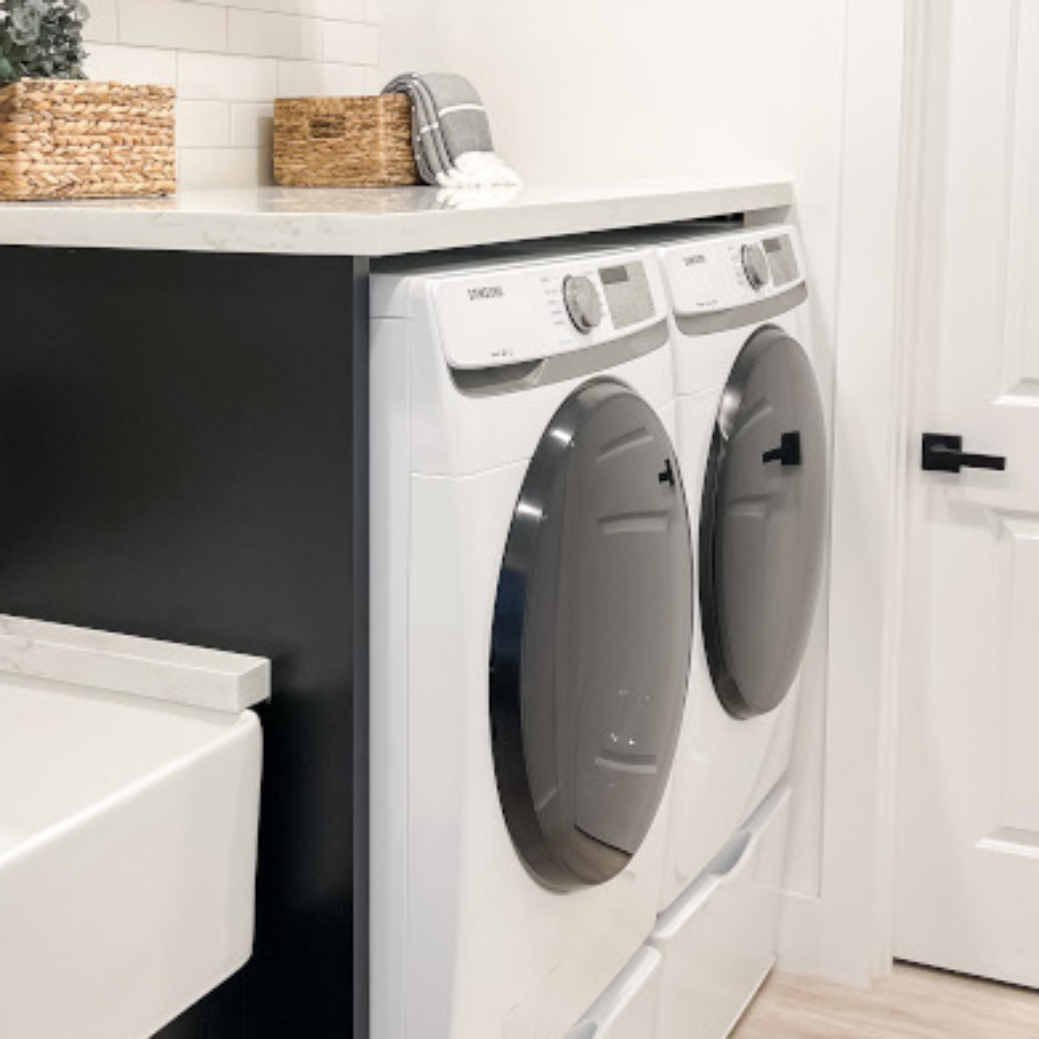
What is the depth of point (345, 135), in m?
2.773
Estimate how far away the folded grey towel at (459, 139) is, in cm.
277.5
